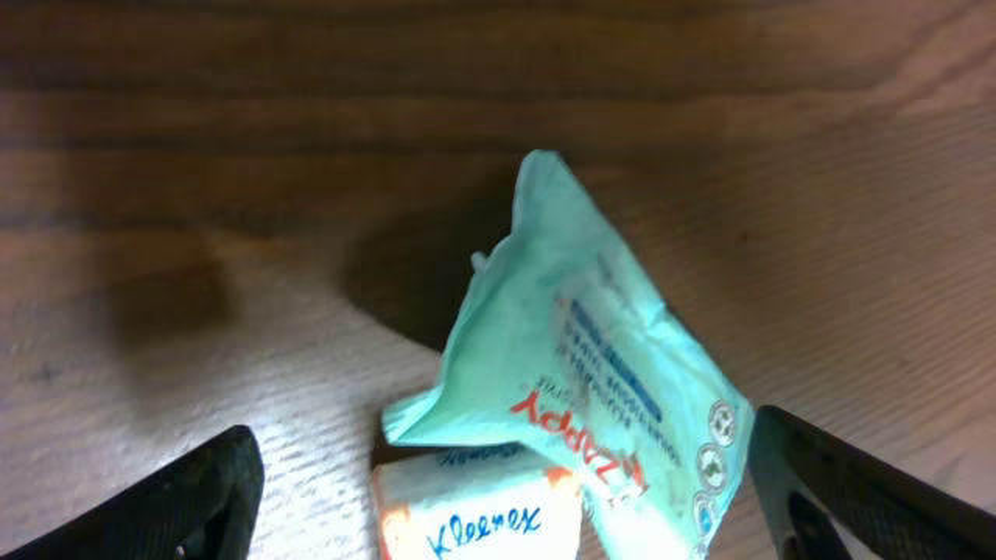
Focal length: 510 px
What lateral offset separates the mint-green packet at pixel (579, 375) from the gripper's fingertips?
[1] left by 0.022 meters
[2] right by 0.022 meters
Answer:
2
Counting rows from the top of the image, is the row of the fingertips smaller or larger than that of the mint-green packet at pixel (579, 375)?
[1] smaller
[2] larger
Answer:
2
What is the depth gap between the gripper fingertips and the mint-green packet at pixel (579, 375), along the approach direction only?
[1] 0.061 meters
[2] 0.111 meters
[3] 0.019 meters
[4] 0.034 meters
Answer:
4
